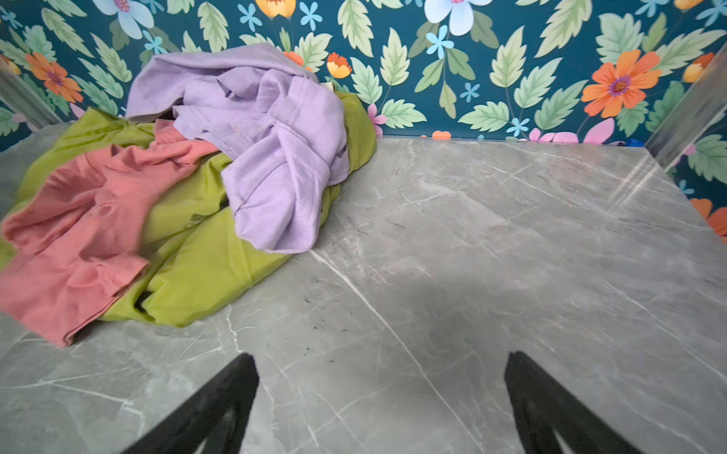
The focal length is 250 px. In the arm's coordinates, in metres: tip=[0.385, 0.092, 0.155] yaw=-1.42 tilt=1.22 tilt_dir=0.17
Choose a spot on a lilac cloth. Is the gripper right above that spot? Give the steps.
Lilac cloth: at (256, 104)
Where the gripper would land: (390, 421)
Offset right in the picture ≈ -0.153 m
Offset up in the picture ≈ 0.290 m
Picture right, in the arm's axes = (cos(yaw), sin(yaw)) = (cos(-1.42), sin(-1.42)) = (0.150, -0.989)
Picture up, in the arm's axes = (-sin(yaw), cos(yaw)) = (0.989, 0.150)
Move = offset right × picture right + offset up × picture up = -0.153 × (0.150, -0.989) + 0.290 × (0.989, 0.150) = (0.264, 0.195) m
New position = tip + move = (0.385, 0.092) + (0.264, 0.195) = (0.649, 0.287) m
Distance to move = √(0.264² + 0.195²) = 0.328 m
Lined up (within 0.02 m)? 0.328 ≥ 0.02, so no
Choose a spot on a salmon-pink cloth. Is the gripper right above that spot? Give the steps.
Salmon-pink cloth: at (79, 197)
Where the gripper would land: (390, 421)
Offset right in the picture ≈ -0.311 m
Offset up in the picture ≈ 0.171 m
Picture right, in the arm's axes = (cos(yaw), sin(yaw)) = (cos(-1.42), sin(-1.42)) = (0.150, -0.989)
Picture up, in the arm's axes = (-sin(yaw), cos(yaw)) = (0.989, 0.150)
Move = offset right × picture right + offset up × picture up = -0.311 × (0.150, -0.989) + 0.171 × (0.989, 0.150) = (0.122, 0.333) m
New position = tip + move = (0.385, 0.092) + (0.122, 0.333) = (0.507, 0.425) m
Distance to move = √(0.122² + 0.333²) = 0.355 m
Lined up (within 0.02 m)? 0.355 ≥ 0.02, so no
